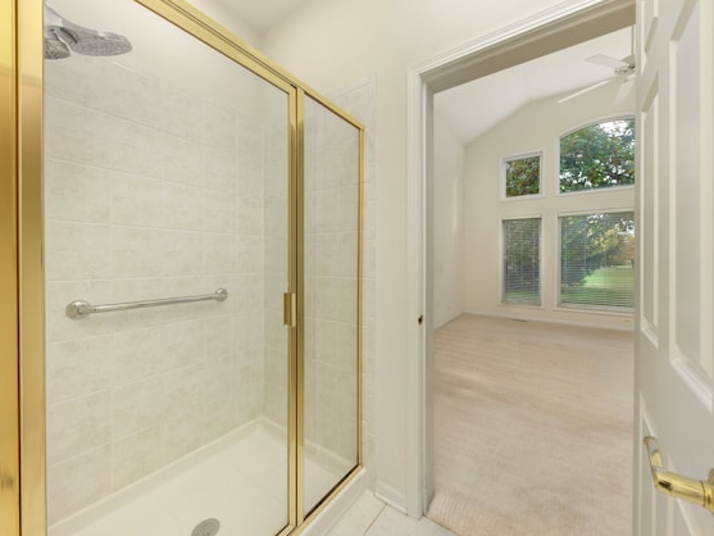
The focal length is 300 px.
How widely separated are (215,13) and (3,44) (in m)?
1.70

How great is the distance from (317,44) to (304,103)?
628 mm

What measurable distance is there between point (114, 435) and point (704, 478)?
2014 mm

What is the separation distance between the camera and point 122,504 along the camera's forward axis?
146 centimetres

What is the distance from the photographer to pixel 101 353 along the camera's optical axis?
1432 mm

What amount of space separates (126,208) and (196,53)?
79cm

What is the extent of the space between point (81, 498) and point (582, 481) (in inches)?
96.4

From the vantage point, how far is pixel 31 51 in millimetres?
619

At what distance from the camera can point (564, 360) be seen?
344cm

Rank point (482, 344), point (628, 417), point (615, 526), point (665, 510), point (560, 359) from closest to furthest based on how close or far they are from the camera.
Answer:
point (665, 510) < point (615, 526) < point (628, 417) < point (560, 359) < point (482, 344)

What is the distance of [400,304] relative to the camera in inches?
57.2

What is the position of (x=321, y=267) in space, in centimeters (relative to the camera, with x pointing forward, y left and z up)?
(156, 18, 0)

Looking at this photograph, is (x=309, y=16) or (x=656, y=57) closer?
(x=656, y=57)

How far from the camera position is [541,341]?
4.21 metres

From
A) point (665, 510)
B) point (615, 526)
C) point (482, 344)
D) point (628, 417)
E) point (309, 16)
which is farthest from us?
point (482, 344)

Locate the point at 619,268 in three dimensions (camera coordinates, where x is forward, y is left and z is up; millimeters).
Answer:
(4877, -4335, -8)

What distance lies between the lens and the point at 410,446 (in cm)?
141

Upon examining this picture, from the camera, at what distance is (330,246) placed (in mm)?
1590

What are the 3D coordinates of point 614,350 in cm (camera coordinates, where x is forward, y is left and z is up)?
(375, -326, -104)

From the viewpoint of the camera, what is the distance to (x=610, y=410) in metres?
2.32

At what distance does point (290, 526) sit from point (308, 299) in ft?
3.15

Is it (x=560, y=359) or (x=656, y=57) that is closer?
(x=656, y=57)

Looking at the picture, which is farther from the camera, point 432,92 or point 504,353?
point 504,353
